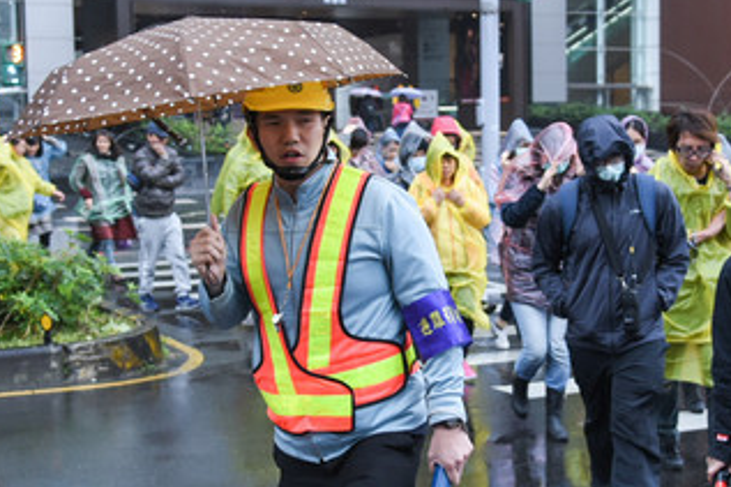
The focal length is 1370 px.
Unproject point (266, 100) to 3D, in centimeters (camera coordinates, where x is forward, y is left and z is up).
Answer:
(387, 28, 40)

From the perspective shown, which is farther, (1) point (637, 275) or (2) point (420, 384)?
(1) point (637, 275)

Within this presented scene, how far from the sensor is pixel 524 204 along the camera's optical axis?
7713 millimetres

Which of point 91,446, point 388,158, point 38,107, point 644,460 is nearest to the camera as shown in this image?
point 38,107

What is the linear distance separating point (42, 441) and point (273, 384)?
177 inches

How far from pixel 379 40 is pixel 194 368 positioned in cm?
3107

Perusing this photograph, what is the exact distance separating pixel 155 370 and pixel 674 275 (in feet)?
17.0

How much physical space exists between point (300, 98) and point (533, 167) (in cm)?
440

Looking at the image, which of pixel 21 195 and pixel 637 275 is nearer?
pixel 637 275

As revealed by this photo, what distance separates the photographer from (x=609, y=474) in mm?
6401

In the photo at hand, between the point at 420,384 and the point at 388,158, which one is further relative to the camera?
the point at 388,158

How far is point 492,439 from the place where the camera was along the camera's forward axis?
817 cm

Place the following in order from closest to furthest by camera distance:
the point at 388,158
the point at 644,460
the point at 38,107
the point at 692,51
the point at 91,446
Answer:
the point at 38,107, the point at 644,460, the point at 91,446, the point at 388,158, the point at 692,51

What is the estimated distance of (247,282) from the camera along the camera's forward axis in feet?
13.1

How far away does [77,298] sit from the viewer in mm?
10030

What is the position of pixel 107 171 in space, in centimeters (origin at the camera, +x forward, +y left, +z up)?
(1384, 260, 72)

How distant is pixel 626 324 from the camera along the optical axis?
5.94 metres

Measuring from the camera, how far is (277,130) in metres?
3.91

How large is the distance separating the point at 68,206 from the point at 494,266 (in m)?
11.6

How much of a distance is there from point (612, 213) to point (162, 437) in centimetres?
338

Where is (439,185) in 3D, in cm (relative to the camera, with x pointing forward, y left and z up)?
(926, -50, 39)

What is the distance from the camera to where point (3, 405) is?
8.97 metres

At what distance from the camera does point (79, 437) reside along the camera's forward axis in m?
8.14
